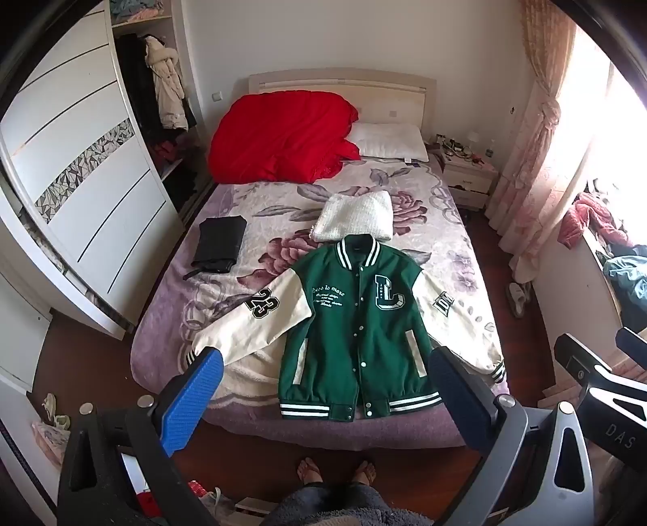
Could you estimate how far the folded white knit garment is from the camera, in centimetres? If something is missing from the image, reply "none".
103.5 cm, roughly.
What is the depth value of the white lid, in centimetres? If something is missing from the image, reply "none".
none
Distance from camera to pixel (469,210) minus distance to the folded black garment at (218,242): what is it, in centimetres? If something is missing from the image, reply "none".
70.0 cm more distance.
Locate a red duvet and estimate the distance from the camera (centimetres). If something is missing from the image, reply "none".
(283,137), 129.9 cm
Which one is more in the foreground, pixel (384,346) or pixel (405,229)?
Pixel (384,346) is closest.
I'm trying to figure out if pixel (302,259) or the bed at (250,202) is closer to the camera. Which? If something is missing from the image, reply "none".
Pixel (302,259) is closer to the camera.
